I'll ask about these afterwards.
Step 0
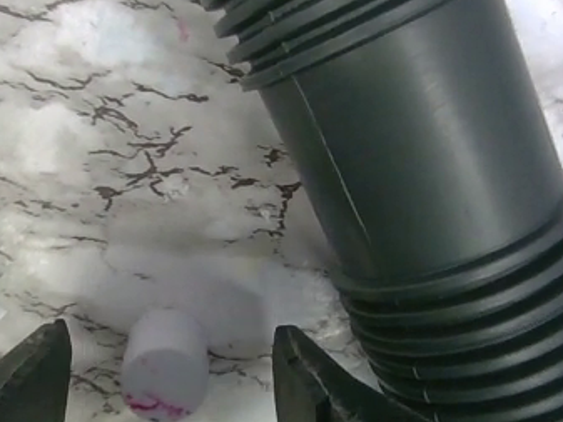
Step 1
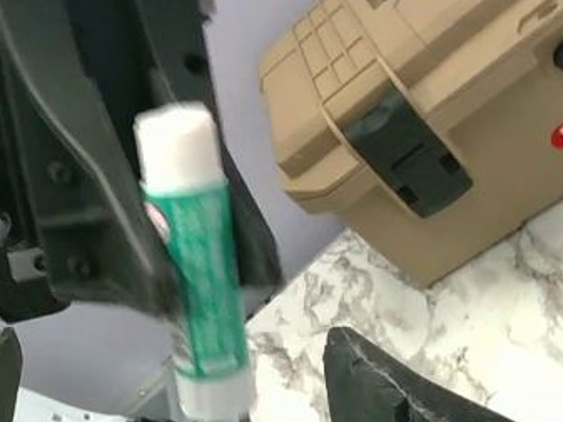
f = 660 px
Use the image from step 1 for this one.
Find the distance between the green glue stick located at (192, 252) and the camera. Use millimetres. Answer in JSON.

{"answer_mm": 145}

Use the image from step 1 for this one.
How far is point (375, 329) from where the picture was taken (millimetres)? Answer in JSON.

{"answer_mm": 655}

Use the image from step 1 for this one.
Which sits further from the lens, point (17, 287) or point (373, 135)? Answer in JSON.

{"answer": "point (373, 135)"}

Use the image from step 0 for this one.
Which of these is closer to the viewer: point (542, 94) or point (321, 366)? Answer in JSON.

{"answer": "point (321, 366)"}

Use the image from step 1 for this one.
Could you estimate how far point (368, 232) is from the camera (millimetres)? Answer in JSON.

{"answer_mm": 572}

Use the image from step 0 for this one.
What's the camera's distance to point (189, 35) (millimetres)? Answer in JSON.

{"answer_mm": 143}

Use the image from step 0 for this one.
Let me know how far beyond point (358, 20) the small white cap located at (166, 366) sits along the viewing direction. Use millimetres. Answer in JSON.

{"answer_mm": 42}

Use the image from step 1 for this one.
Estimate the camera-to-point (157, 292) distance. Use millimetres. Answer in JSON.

{"answer_mm": 144}

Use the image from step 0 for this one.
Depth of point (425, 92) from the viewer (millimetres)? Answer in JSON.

{"answer_mm": 101}

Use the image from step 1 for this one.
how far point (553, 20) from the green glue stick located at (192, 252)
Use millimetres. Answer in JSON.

{"answer_mm": 402}

